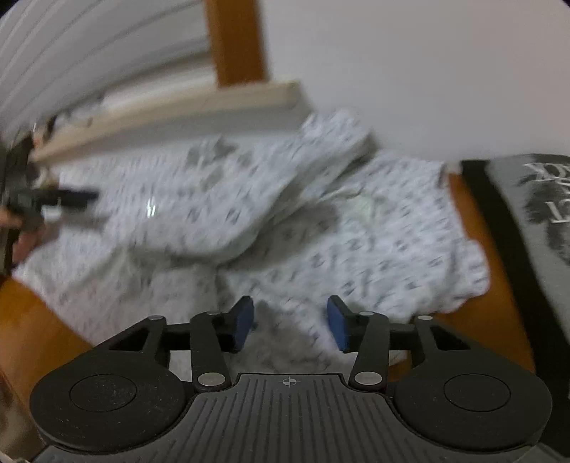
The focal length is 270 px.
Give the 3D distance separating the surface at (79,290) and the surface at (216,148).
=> Roughly 0.265 m.
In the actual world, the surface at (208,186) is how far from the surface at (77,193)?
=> Looks like 0.250 m.
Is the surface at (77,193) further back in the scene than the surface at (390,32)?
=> Yes.
